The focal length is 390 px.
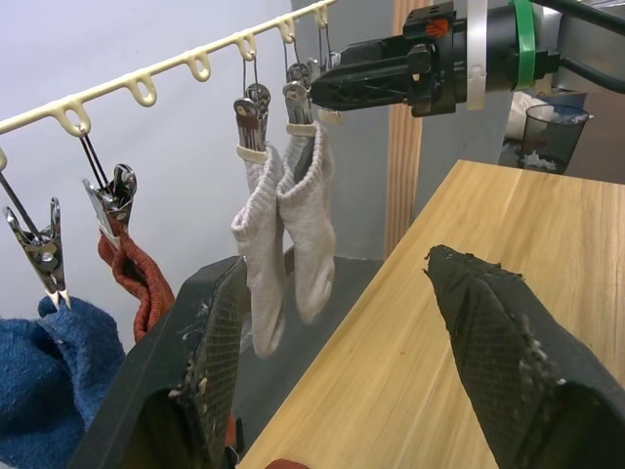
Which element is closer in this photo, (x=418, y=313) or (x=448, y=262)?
(x=448, y=262)

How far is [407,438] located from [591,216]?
0.37 meters

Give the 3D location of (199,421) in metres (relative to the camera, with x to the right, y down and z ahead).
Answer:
(-0.018, 0.031, 0.061)

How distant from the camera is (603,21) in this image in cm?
18.4

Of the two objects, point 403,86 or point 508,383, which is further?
point 403,86

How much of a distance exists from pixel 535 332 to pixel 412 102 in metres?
0.19

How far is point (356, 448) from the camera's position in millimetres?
289

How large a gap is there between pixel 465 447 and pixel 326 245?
185 millimetres

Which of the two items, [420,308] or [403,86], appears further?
[420,308]

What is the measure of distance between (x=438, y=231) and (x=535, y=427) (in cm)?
44.7

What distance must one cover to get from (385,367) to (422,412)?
0.160ft

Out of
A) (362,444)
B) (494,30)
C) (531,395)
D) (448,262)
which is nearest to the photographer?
(531,395)

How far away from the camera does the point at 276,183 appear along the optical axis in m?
0.27

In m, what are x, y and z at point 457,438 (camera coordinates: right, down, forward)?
(0.112, 0.158, 0.289)

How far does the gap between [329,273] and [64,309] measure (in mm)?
199

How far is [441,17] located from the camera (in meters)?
0.21

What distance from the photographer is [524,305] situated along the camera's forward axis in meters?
0.07

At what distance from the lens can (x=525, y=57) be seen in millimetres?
206

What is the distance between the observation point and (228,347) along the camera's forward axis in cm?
7.6

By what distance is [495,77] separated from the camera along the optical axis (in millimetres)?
216

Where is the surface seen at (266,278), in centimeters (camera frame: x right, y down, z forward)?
(-3.5, 3.7, 29.3)

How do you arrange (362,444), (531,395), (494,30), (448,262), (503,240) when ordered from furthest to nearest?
1. (503,240)
2. (362,444)
3. (494,30)
4. (448,262)
5. (531,395)

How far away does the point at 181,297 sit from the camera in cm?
7.5
